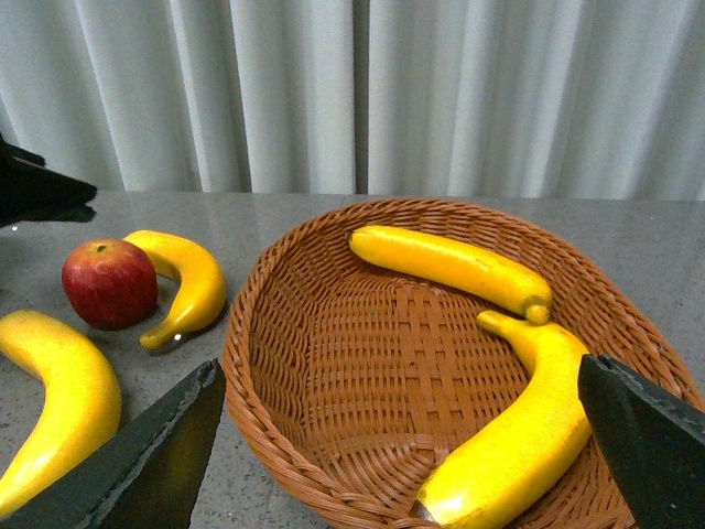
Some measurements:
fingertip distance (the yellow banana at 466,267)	27.6 cm.
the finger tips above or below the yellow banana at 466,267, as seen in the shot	Below.
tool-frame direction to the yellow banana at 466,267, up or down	Down.
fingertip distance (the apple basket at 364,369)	21.0 cm.
